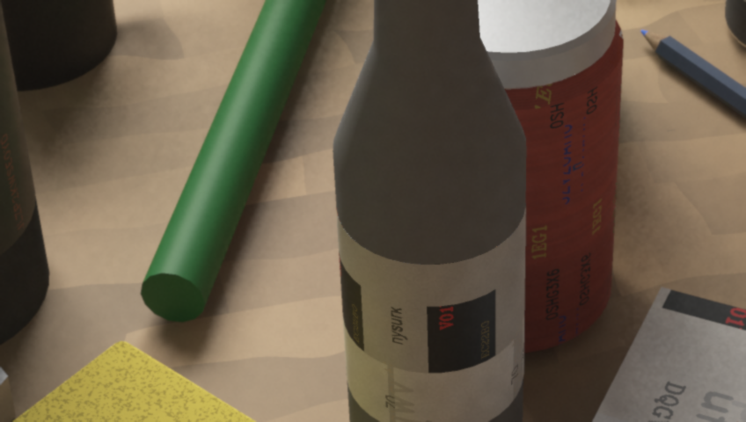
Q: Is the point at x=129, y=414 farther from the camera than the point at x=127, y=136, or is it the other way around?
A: The more distant is the point at x=127, y=136.
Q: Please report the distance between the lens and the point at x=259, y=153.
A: Close to 0.854 m.
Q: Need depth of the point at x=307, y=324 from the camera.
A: It's roughly 0.800 m from the lens.
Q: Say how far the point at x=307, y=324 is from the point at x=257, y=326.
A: 0.019 m or so.
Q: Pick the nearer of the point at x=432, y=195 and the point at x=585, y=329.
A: That would be the point at x=432, y=195.
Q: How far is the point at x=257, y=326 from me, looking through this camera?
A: 0.801 m from the camera.
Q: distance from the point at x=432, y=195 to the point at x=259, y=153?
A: Estimated: 0.229 m.
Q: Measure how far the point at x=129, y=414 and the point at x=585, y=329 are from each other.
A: About 0.176 m apart.
